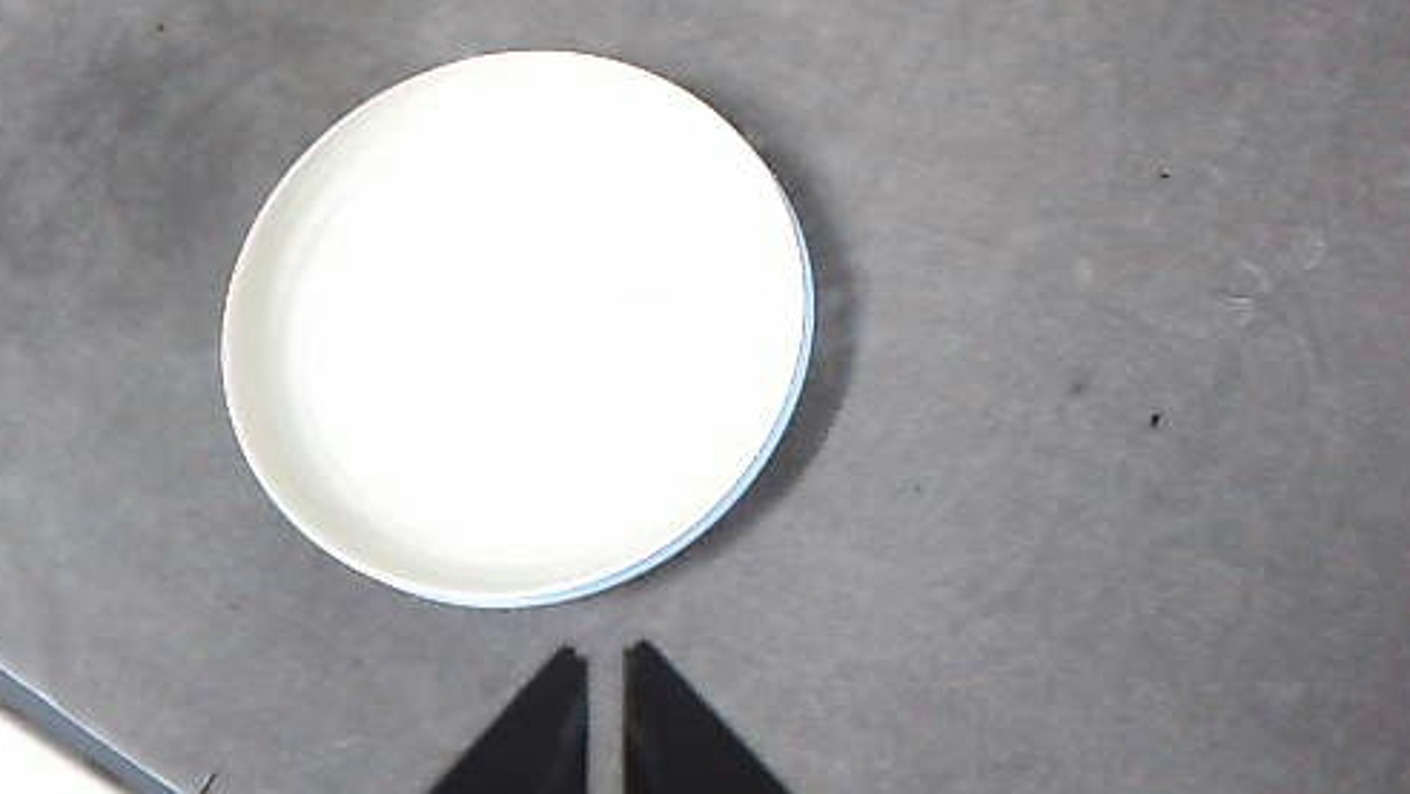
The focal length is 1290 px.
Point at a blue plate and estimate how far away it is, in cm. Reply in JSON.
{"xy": [786, 388], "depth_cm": 41.9}
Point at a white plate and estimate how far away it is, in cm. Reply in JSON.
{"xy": [514, 325], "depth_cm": 46.7}
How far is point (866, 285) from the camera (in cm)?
45.0
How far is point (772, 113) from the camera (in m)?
0.486
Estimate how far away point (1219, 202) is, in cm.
43.2
